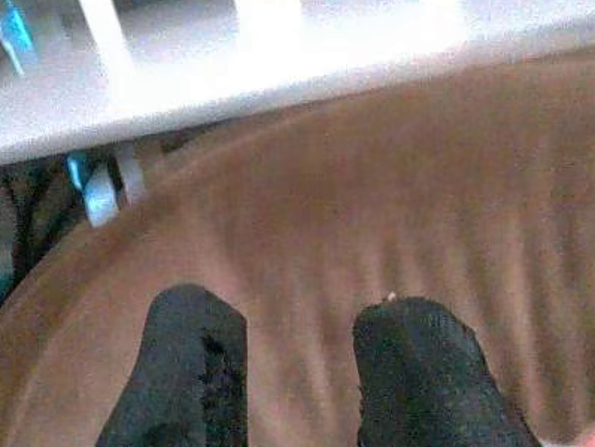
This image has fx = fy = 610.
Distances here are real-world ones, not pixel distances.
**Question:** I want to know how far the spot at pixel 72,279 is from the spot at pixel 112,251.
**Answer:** I'd say 0.036 metres.

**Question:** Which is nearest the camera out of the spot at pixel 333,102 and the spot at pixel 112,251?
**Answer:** The spot at pixel 112,251, by the look of it.

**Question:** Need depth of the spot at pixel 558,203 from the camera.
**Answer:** Its depth is about 0.447 metres.

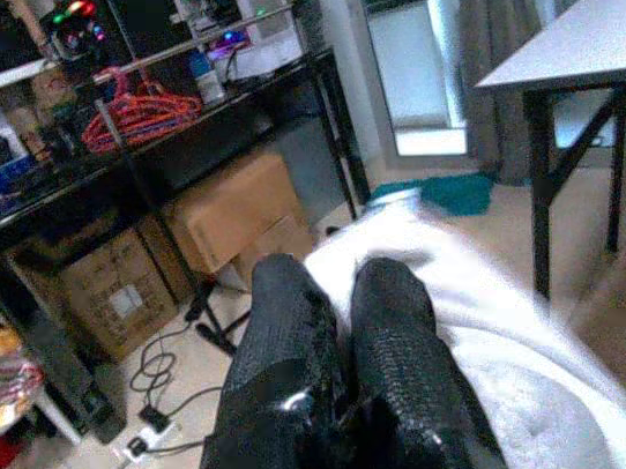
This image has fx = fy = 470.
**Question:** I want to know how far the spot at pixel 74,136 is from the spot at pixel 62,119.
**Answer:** I'd say 0.058 metres.

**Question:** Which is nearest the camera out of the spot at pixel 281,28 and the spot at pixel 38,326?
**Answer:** The spot at pixel 38,326, by the look of it.

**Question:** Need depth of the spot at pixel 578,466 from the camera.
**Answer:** Its depth is about 0.066 metres.

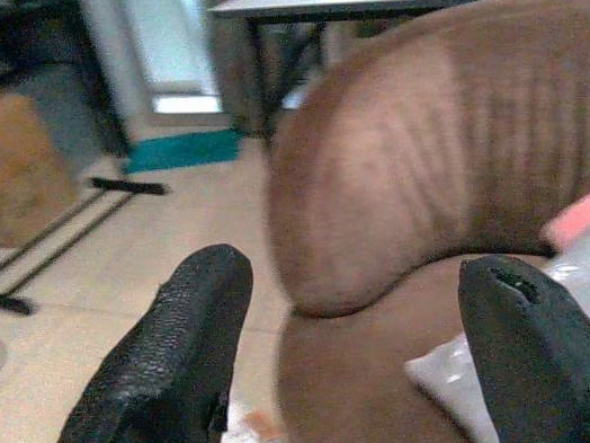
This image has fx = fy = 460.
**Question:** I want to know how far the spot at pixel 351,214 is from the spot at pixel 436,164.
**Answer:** I'd say 0.157 metres.

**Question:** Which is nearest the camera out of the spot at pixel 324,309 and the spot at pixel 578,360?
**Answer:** The spot at pixel 578,360, by the look of it.

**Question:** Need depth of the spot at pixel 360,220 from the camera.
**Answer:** Its depth is about 0.591 metres.

